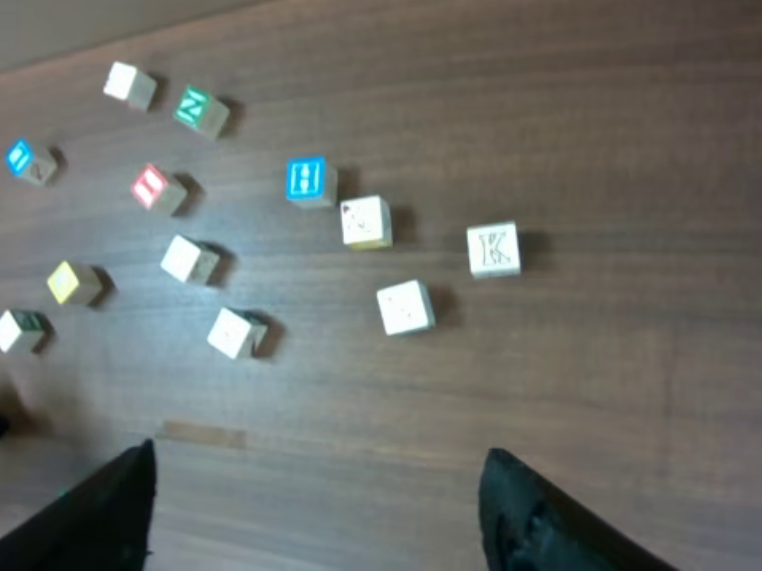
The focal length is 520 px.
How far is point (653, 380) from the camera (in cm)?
31.3
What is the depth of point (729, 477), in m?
0.294
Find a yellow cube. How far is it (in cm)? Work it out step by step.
Pixel: (77, 287)
Endpoints: (58, 301), (91, 267)
Size in pixels = √((91 − 58)² + (301 − 267)²) = 47 px
Actual size ≈ 4.2 cm
Distance = focal length × actual size / size in pixels = 520 × 4.2 / 47 = 46.5 cm
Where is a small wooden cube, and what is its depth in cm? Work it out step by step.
Pixel: (366, 226)
Endpoints: (363, 198), (369, 249)
Size in pixels = √((369 − 363)² + (249 − 198)²) = 51 px
Actual size ≈ 3.6 cm
Distance = focal length × actual size / size in pixels = 520 × 3.6 / 51 = 36.7 cm
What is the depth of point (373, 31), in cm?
41.1
